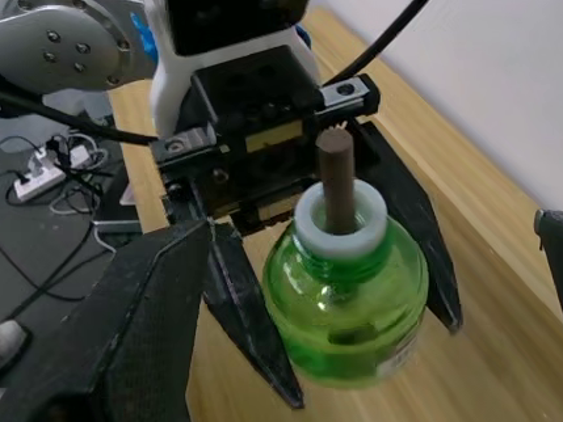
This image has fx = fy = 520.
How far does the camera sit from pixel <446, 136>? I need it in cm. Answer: 42.9cm.
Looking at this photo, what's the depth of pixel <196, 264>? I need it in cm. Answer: 9.4cm.
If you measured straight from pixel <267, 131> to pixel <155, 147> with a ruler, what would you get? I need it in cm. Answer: 3.5cm.
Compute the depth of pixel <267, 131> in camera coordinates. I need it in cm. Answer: 15.9cm.
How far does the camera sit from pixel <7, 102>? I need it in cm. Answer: 26.1cm.
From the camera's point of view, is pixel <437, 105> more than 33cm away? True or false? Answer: True.
